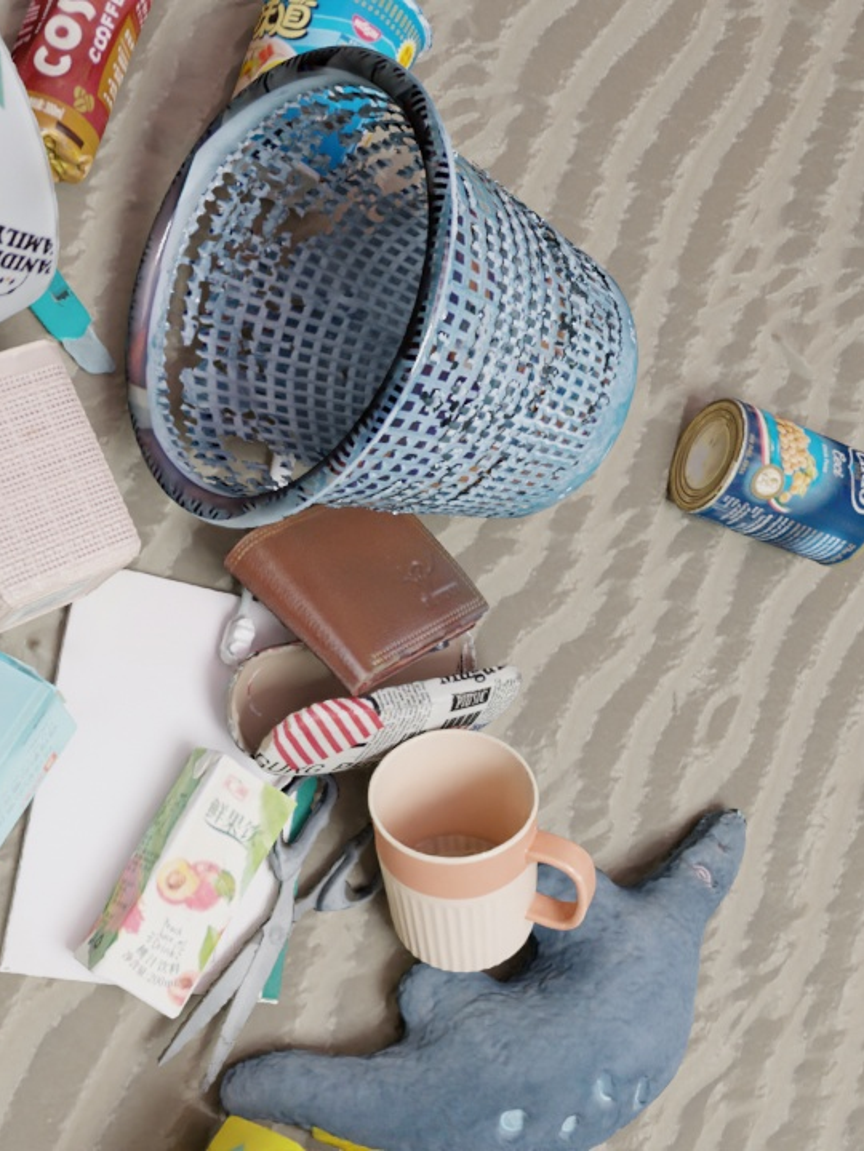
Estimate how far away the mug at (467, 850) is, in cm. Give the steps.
Endpoints: (415, 736), (519, 951)
Actual span ~ 12.3 cm
Span in the image = sqrt((519 - 415)**2 + (951 - 736)**2) = 239 px
Focal length ~ 1470 px
Depth = focal length * actual span / span in the image = 1470 * 12.3 / 239 = 75.7 cm
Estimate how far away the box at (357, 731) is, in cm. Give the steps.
Endpoints: (230, 685), (500, 713)
Actual span ~ 14.2 cm
Span in the image = sqrt((500 - 230)**2 + (713 - 685)**2) = 271 px
Depth = focal length * actual span / span in the image = 1470 * 14.2 / 271 = 77.0 cm
